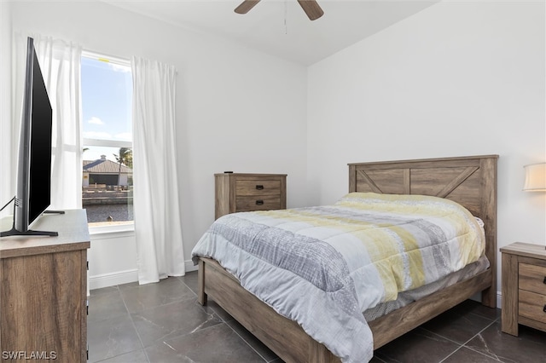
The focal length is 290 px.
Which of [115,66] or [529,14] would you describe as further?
[115,66]

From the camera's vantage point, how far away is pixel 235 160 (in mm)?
3838

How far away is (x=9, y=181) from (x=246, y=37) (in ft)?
9.47

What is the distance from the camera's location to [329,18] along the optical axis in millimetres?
3199

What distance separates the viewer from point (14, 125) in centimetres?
247

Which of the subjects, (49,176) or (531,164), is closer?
(49,176)

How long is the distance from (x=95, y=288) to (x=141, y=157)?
137 centimetres

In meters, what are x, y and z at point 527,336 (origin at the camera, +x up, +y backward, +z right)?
(-1.06, -2.00, 1.75)

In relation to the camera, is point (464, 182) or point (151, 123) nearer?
point (464, 182)

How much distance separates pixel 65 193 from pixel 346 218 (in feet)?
8.28

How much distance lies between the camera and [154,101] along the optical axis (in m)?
3.17

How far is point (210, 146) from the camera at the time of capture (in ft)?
11.9

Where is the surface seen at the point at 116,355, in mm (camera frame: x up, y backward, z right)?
(-1059, -1772, -950)

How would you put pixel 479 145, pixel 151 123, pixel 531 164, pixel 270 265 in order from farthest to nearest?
1. pixel 151 123
2. pixel 479 145
3. pixel 531 164
4. pixel 270 265

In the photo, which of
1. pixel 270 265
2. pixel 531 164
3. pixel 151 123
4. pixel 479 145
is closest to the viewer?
pixel 270 265

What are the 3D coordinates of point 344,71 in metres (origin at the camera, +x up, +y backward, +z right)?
(1.50, -3.97, 0.97)

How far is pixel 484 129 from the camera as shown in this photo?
262 cm

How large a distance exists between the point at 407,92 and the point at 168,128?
268 cm

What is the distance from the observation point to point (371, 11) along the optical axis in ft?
10.1

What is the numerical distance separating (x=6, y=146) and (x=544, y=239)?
4309mm

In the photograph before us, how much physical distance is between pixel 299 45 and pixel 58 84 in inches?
109

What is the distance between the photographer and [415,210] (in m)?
2.51

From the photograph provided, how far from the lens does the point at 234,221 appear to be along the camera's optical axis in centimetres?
221
